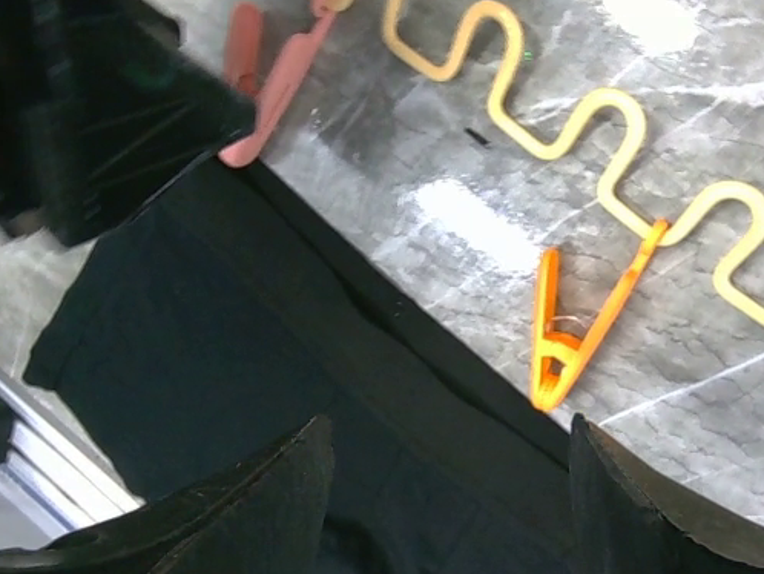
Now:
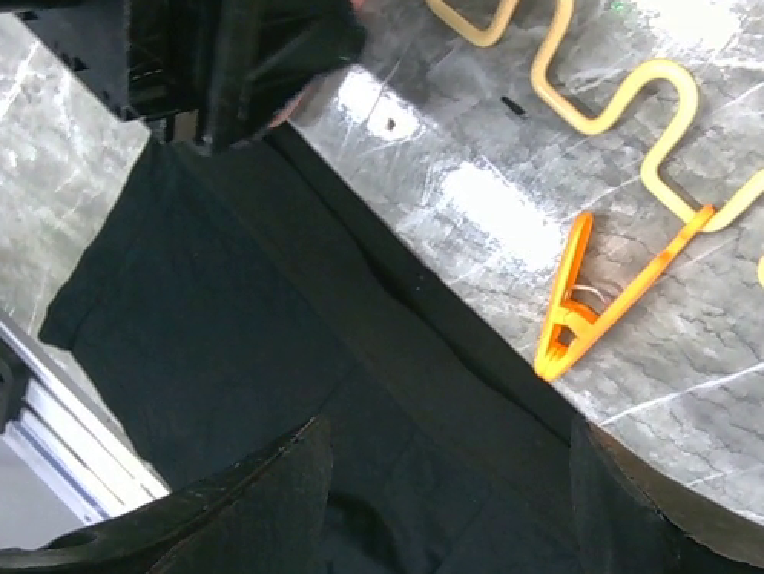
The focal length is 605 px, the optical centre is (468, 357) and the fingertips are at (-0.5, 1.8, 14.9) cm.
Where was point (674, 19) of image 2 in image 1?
[623, 50]
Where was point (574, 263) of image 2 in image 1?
[549, 292]
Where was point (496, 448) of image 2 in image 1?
[481, 465]
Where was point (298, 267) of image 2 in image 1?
[278, 299]
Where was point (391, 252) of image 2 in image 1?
[368, 280]
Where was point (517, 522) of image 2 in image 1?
[506, 535]
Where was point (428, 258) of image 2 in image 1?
[405, 285]
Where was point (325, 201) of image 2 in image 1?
[301, 234]
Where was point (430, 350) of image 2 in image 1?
[412, 373]
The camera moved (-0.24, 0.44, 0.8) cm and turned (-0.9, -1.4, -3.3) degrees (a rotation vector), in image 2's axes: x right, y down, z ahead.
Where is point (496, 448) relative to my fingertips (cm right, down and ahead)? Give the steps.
In image 1: (481, 465)
Lens distortion: small
With the camera's turn undone = (481, 465) rotated by (0.9, 1.4, 3.3) degrees = (490, 456)
Disparity in y = 456 - 448 = 8 px, too small to triangulate
Estimated depth ≈ 24.5 cm
Right of the camera = (x - centre x) * depth / focal length = (496 - 468) * 24.5 / 605 = 1.1 cm
Down from the camera = (y - centre y) * depth / focal length = (448 - 357) * 24.5 / 605 = 3.7 cm
Offset = (right, down, depth) - fingertips = (1.1, 3.7, 24.5) - (-0.5, 1.8, 14.9) = (1.6, 1.9, 9.6) cm
Is that point where the fingertips would close? no
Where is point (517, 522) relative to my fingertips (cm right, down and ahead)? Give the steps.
In image 1: (506, 535)
Lens distortion: small
With the camera's turn undone = (506, 535) rotated by (0.9, 1.4, 3.3) degrees = (511, 527)
Disparity in x = 511 - 517 = -6 px, too small to triangulate
Estimated depth ≈ 25.5 cm
Right of the camera = (x - centre x) * depth / focal length = (517 - 468) * 25.5 / 605 = 2.1 cm
Down from the camera = (y - centre y) * depth / focal length = (522 - 357) * 25.5 / 605 = 7.0 cm
Offset = (right, down, depth) - fingertips = (2.1, 7.0, 25.5) - (-0.5, 1.8, 14.9) = (2.6, 5.2, 10.6) cm
Is that point where the fingertips would close? no
